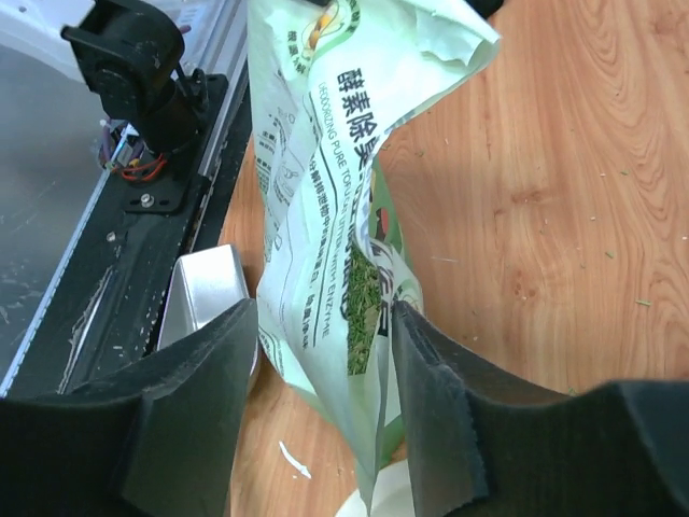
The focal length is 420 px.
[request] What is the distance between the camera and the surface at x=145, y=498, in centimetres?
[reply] Its depth is about 6.5cm.
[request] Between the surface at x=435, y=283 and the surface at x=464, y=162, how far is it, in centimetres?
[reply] approx 12.9cm
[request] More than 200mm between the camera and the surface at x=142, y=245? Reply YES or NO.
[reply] YES.
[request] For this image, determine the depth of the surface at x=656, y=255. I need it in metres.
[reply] It's roughly 0.323m from the lens.
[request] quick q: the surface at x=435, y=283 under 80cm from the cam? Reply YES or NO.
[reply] YES.
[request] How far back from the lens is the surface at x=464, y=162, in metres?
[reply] I'd say 0.397m.
